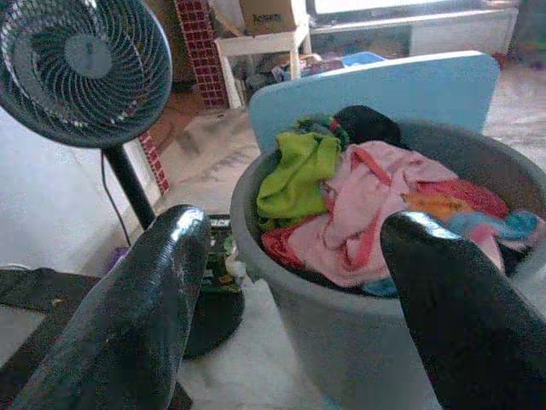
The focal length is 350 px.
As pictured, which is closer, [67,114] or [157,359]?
[157,359]

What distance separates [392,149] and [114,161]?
54.4 cm

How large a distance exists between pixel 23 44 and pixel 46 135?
4.97 inches

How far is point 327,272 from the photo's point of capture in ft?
1.115

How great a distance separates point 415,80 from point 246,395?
78.0 cm

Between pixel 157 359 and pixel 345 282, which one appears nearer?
pixel 157 359

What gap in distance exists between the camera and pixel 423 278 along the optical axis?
0.264ft

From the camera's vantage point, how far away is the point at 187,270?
80mm

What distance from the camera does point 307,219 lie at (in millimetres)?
424

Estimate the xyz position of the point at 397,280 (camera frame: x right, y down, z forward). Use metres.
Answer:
(0.034, 0.021, 0.096)

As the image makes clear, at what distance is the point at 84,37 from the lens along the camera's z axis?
1.738 ft

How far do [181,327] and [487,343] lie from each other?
6.0 centimetres

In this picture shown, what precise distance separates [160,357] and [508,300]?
64mm

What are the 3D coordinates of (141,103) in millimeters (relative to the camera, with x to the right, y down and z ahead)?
(-234, -176, 599)

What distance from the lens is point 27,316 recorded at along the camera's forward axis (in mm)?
531

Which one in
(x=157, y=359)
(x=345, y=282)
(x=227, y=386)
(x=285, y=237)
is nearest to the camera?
(x=157, y=359)

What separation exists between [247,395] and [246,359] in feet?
0.299

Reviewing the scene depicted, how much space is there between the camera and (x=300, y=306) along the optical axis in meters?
0.290

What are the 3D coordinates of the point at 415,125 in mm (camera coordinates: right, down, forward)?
(199, -113, 489)

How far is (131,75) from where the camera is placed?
0.583 m

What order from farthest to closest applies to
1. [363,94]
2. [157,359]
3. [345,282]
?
[363,94]
[345,282]
[157,359]

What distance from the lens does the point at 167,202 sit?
1503 mm

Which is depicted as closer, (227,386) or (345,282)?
(345,282)
